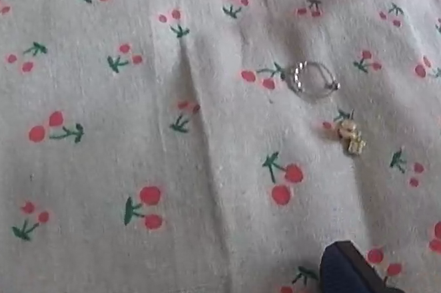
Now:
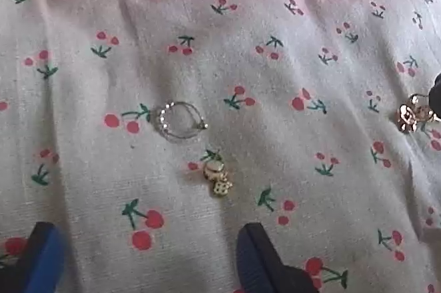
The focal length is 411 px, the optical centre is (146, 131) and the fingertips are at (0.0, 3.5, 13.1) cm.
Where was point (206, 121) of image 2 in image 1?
[337, 82]
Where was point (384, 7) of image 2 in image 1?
out of view
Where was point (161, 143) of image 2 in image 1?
[296, 101]
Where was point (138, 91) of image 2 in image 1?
[271, 51]
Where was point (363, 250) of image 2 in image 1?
out of view
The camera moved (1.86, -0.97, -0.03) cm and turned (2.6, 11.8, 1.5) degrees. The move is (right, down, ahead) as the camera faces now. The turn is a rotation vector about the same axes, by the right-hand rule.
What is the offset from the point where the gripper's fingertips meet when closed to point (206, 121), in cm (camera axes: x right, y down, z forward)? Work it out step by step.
Same point in image 1: (337, 82)
Lens distortion: too large to triangulate
Depth by eye ≈ 15.4 cm
Right of the camera = (x - centre x) * depth / focal length = (206 - 146) * 15.4 / 411 = 2.2 cm
Down from the camera = (y - centre y) * depth / focal length = (121 - 131) * 15.4 / 411 = -0.4 cm
From the fingertips = (right, down, depth) - fingertips = (2.2, -0.4, 15.4) - (0.0, 3.5, 13.1) = (2.2, -3.9, 2.3) cm
Between the fingers? no
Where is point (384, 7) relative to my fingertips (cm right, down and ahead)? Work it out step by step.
Same point in image 1: out of view, so can't triangulate
Depth by eye ≈ 20.4 cm
Right of the camera ≈ 14.0 cm
Down from the camera ≈ -7.3 cm
From the fingertips = (right, down, depth) - fingertips = (14.0, -7.3, 20.4) - (0.0, 3.5, 13.1) = (14.0, -10.8, 7.3) cm
Between the fingers? no
